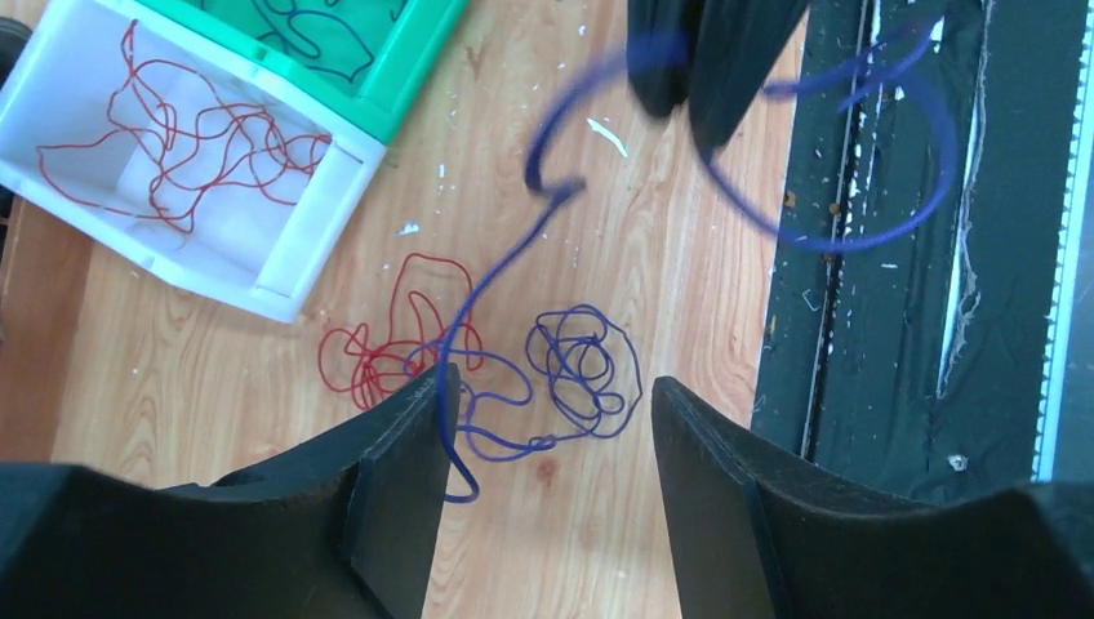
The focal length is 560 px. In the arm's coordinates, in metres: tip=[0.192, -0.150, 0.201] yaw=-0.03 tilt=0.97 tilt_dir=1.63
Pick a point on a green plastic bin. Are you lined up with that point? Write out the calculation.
Green plastic bin: at (351, 48)
Going straight down, the gripper lands at: (597, 374)
Offset right in the picture ≈ -0.161 m
Offset up in the picture ≈ 0.207 m
Picture right, in the arm's axes = (cos(yaw), sin(yaw)) = (cos(-0.03), sin(-0.03)) = (1.000, -0.030)
Picture up, in the arm's axes = (-sin(yaw), cos(yaw)) = (0.030, 1.000)
Move = offset right × picture right + offset up × picture up = -0.161 × (1.000, -0.030) + 0.207 × (0.030, 1.000) = (-0.155, 0.212) m
New position = tip + move = (0.192, -0.150) + (-0.155, 0.212) = (0.037, 0.062) m
Length of the move = √((-0.155)² + 0.212²) = 0.263 m
Lined up (within 0.02 m)? 0.263 ≥ 0.02, so no
